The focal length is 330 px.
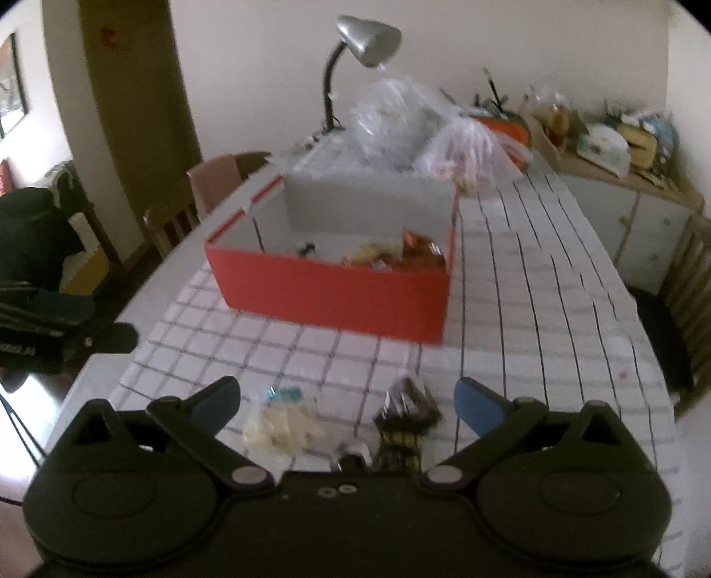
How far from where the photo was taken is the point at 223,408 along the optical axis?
0.108m

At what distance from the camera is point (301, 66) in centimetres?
90.5

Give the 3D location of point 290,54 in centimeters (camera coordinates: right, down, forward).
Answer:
(-20.1, -83.9, 87.7)

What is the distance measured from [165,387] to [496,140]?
657 millimetres

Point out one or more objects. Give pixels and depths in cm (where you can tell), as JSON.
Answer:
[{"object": "desk lamp", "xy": [365, 40], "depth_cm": 60.3}, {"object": "red box", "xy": [333, 293], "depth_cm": 33.6}, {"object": "cluttered sideboard", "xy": [623, 181]}, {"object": "dark packet", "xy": [407, 413], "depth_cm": 27.1}, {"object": "pale clear packet", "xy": [279, 422]}]

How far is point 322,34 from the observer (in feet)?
2.668

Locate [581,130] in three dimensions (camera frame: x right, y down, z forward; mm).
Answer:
(685, -510, 705)

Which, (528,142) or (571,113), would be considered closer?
(528,142)

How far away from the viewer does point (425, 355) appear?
0.349 meters

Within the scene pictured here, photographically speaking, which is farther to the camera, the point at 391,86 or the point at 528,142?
the point at 391,86

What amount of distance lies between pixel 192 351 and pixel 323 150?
2.213 ft

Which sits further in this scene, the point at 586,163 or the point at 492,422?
the point at 586,163

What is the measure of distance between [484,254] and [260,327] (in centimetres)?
33.7

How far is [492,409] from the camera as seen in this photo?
9.5 cm

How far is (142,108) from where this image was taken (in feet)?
5.713

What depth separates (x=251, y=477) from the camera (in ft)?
0.180

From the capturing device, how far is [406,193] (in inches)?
18.00

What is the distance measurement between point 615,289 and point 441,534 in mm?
517
